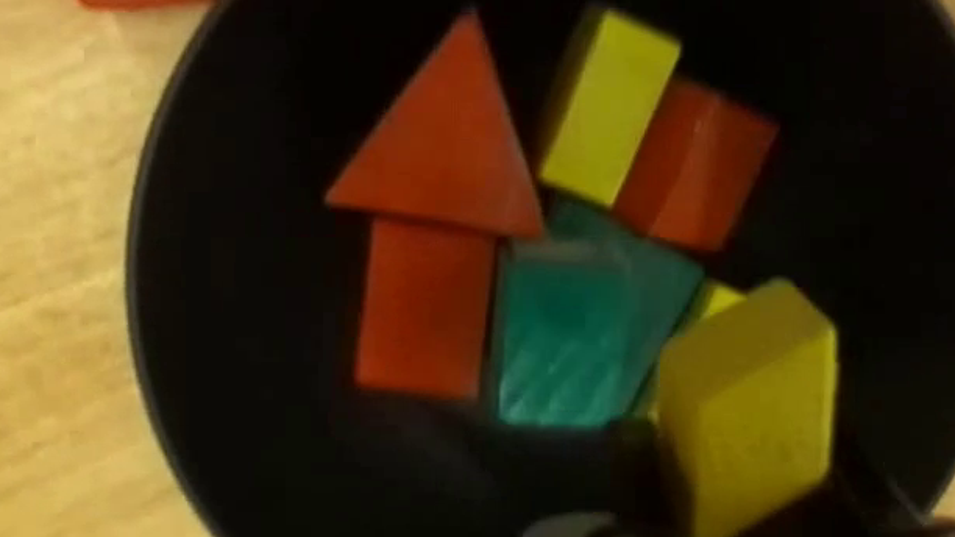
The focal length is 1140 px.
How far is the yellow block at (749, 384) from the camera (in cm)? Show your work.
Actual size ≈ 2.6 cm
Edges: (731, 308), (780, 508)
Apparent size = √((780 - 731)² + (508 - 308)²) = 206 px
Depth = focal length · actual size / apparent size = 1140 · 2.6 / 206 = 14.4 cm
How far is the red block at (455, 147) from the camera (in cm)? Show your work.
Actual size ≈ 3.6 cm
Edges: (395, 103), (541, 212)
Apparent size = √((541 - 395)² + (212 - 103)²) = 182 px
Depth = focal length · actual size / apparent size = 1140 · 3.6 / 182 = 22.5 cm
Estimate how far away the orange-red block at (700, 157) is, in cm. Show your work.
Actual size ≈ 3.4 cm
Edges: (664, 241), (727, 98)
Apparent size = √((727 - 664)² + (241 - 98)²) = 156 px
Depth = focal length · actual size / apparent size = 1140 · 3.4 / 156 = 24.8 cm
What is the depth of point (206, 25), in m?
0.198
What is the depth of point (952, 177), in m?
0.228
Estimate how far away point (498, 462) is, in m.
0.289
